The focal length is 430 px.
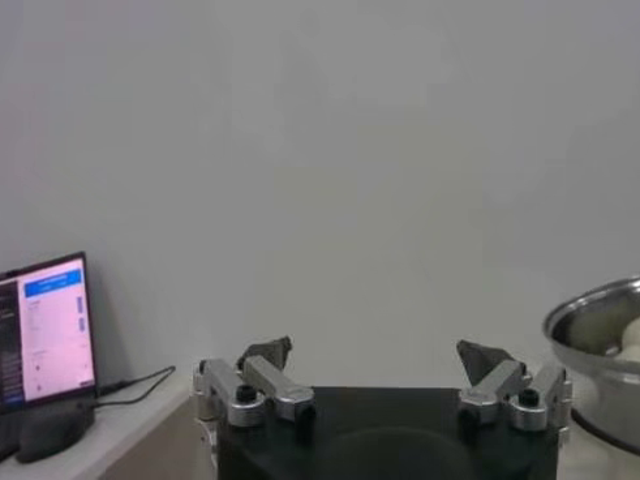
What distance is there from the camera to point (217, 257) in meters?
0.774

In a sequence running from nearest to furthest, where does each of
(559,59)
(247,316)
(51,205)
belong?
(559,59)
(247,316)
(51,205)

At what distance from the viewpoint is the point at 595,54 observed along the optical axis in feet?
2.025

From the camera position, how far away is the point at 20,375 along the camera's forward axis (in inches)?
31.32

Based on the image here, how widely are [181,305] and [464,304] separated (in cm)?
49.6

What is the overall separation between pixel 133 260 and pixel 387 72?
55.7 cm

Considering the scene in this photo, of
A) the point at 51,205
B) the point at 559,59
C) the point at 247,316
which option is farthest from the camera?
the point at 51,205

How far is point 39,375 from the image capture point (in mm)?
784

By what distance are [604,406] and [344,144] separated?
0.525 meters

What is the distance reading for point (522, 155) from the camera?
65.0 cm

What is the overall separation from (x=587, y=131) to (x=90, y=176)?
2.805 feet

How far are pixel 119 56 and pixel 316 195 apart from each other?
0.438 m

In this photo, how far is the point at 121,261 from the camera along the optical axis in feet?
2.676

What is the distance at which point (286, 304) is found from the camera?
750 mm

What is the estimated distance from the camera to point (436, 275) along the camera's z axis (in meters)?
0.691

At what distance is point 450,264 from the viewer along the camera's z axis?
0.684m

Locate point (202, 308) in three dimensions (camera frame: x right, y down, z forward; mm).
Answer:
(-207, 122, 785)

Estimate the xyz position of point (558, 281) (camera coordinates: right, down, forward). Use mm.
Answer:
(380, 65, 649)

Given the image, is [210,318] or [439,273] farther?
[210,318]

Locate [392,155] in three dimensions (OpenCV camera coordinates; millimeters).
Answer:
(121, -138, 696)

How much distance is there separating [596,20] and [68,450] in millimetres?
934

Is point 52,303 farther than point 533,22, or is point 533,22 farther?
point 52,303
